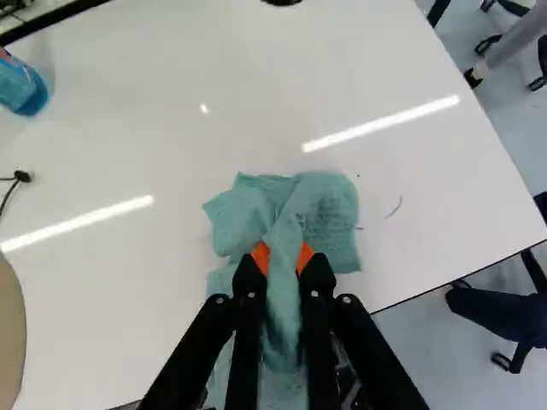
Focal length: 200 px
In terms of depth, which comes first from the camera: the spot at pixel x=513, y=218 or the spot at pixel x=250, y=34?
Answer: spot at pixel x=513, y=218
The spot at pixel x=63, y=76 is it farther from camera than the spot at pixel x=118, y=272?
Answer: Yes.
Tell me the distance from the viewpoint to the spot at pixel x=78, y=362. Use centimetres. Round it.
Answer: 23
